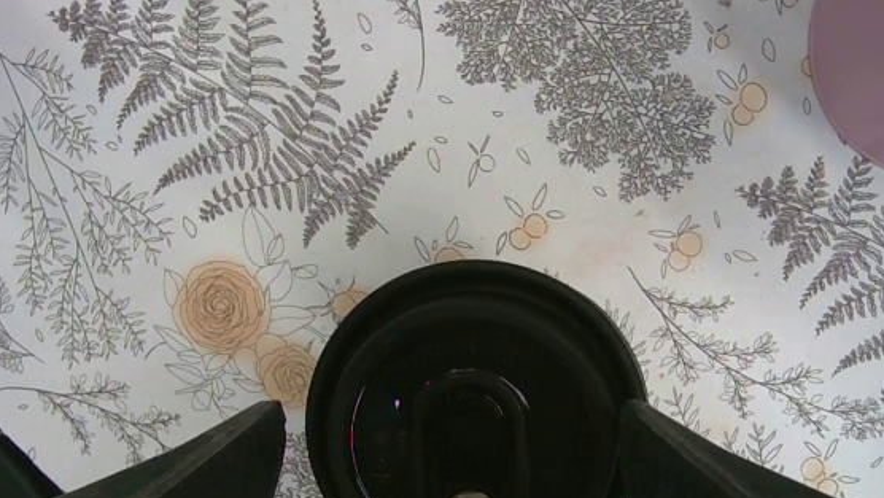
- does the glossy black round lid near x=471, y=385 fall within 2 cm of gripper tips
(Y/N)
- Y
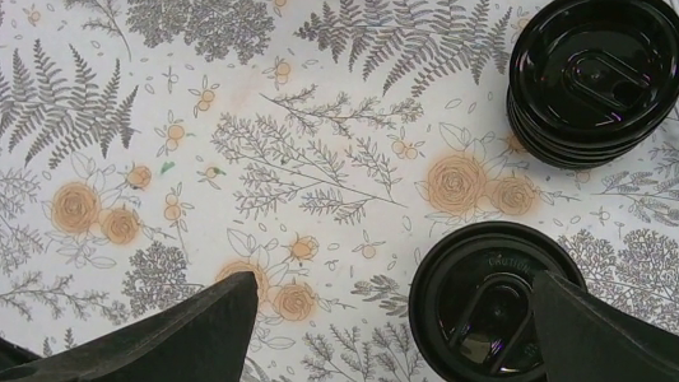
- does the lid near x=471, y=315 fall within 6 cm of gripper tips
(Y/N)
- N
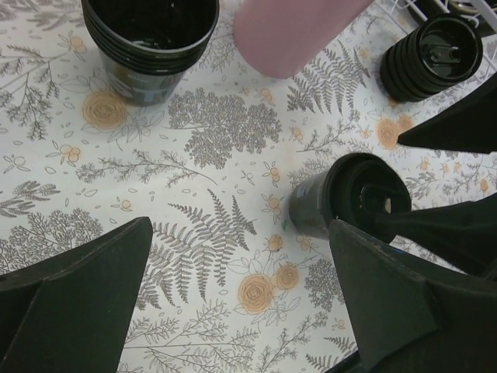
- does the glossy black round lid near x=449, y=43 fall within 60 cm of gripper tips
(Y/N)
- Y
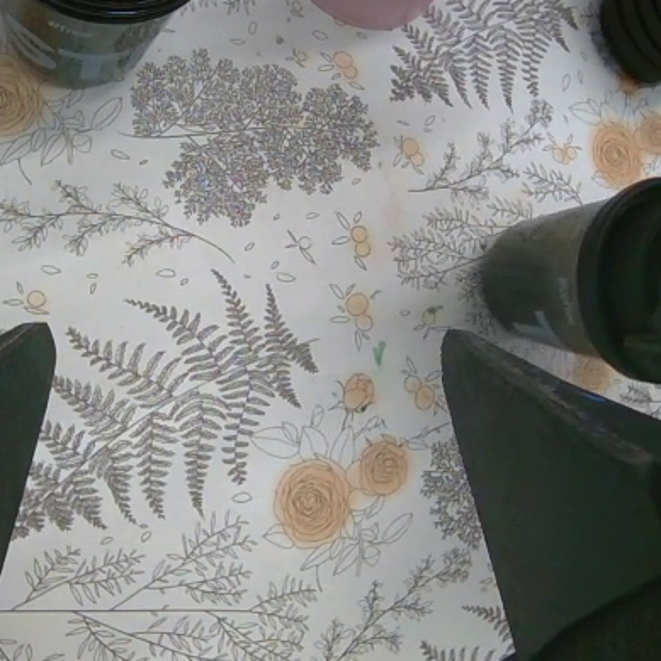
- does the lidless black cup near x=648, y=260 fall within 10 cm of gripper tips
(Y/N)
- N
